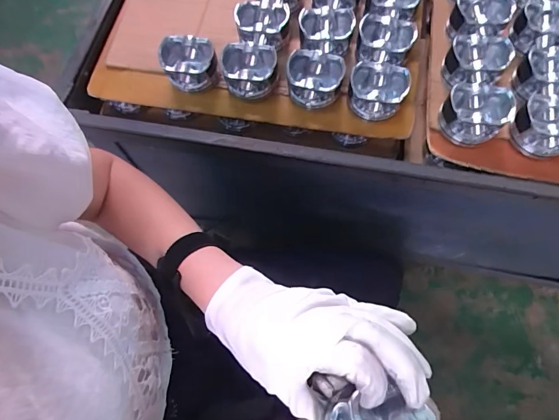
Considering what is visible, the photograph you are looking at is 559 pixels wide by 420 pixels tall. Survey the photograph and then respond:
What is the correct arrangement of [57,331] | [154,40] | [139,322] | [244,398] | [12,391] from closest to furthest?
[12,391] → [57,331] → [139,322] → [244,398] → [154,40]

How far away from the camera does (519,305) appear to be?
1060 millimetres

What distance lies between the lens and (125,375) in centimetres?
28.4

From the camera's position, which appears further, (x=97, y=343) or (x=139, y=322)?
(x=139, y=322)

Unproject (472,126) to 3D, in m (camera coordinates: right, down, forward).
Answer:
(0.252, -0.110, 0.482)

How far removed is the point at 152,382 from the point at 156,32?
1.733 ft

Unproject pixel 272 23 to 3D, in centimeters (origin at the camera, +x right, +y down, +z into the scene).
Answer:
(-1.1, -29.4, 58.1)

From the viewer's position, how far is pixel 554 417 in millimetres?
978

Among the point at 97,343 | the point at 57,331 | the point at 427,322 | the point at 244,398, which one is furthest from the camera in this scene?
the point at 427,322

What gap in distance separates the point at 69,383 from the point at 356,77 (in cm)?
49.8

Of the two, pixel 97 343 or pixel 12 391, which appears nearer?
pixel 12 391

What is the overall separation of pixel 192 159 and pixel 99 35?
0.887 ft

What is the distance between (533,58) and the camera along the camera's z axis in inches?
20.51

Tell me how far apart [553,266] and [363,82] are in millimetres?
619

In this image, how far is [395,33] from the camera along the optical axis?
1.825ft

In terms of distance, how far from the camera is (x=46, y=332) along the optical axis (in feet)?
0.75

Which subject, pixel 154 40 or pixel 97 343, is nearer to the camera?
pixel 97 343

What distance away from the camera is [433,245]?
2.635ft

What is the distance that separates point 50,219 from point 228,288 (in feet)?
0.47

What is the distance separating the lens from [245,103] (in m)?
0.56

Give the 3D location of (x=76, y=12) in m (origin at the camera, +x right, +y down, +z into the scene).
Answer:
(-0.808, -0.784, 1.463)

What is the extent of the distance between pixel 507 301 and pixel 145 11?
3.803 ft

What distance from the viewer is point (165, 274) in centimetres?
34.1
